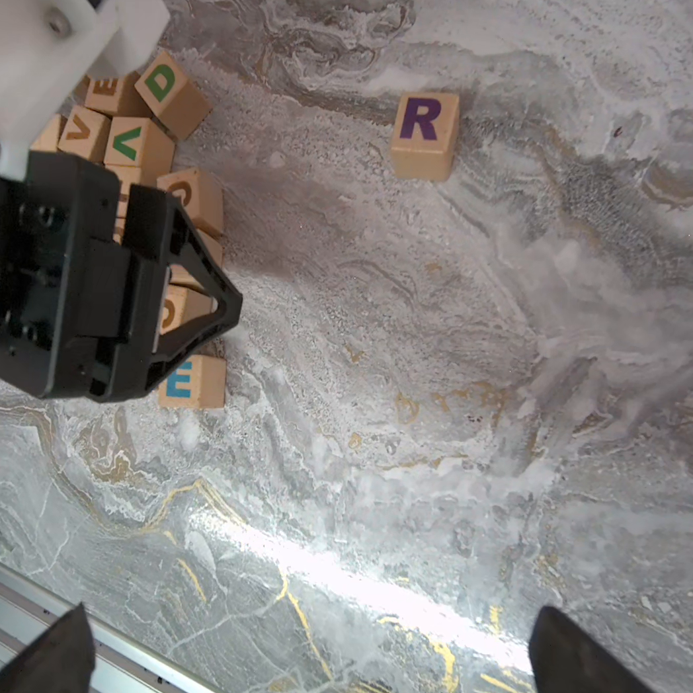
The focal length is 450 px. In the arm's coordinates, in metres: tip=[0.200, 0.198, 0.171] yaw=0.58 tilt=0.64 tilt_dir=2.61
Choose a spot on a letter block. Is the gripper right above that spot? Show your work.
Letter block: pixel (425, 127)
Going straight down, the gripper lands at: (397, 509)
Offset right in the image: about 0.021 m
Offset up in the image: about 0.182 m
Image right, in the arm's axes = (cos(yaw), sin(yaw)) = (cos(0.58), sin(0.58)) = (0.836, 0.548)
Image up, in the arm's axes = (-sin(yaw), cos(yaw)) = (-0.548, 0.836)
Move = offset right * image right + offset up * image up = 0.021 * (0.836, 0.548) + 0.182 * (-0.548, 0.836) = (-0.082, 0.164) m
Target = tip + move = (0.200, 0.198) + (-0.082, 0.164) = (0.118, 0.362) m
Distance to move = sqrt((-0.082)^2 + 0.164^2) = 0.183 m
Lined up (within 0.02 m)? 0.183 >= 0.02, so no
